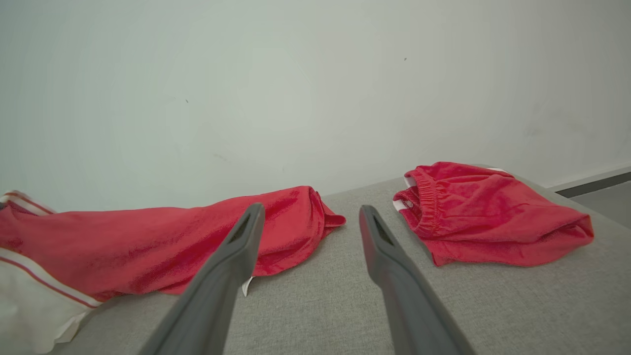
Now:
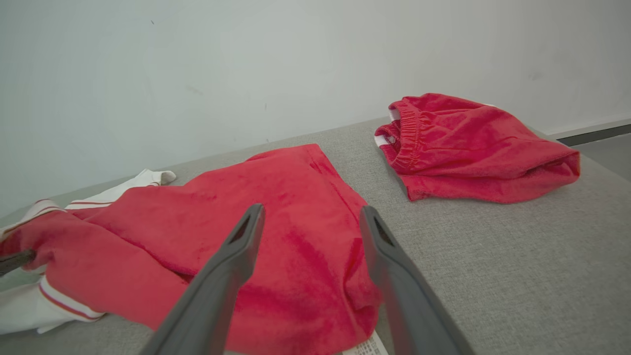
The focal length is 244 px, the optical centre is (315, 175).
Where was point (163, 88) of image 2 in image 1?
[191, 155]
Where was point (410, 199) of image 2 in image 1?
[436, 264]
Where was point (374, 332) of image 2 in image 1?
out of view
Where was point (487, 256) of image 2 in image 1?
[519, 322]
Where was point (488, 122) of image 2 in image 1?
[499, 189]
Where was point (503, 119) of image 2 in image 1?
[513, 185]
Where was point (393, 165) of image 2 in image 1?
[416, 231]
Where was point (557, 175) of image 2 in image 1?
[572, 237]
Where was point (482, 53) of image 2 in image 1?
[481, 116]
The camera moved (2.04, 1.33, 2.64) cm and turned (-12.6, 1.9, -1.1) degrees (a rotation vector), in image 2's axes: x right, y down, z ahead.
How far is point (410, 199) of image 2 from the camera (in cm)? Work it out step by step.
In image 1: (436, 264)
Lens distortion: small
With the camera's turn undone = (436, 264) rotated by (12.6, -1.9, 1.1) degrees = (419, 208)
Shift in x = 419 - 410 = 9 px, too small to triangulate
Depth ≈ 23.2 cm
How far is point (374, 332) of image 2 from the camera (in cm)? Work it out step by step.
In image 1: out of view, so can't triangulate
Depth ≈ 14.6 cm
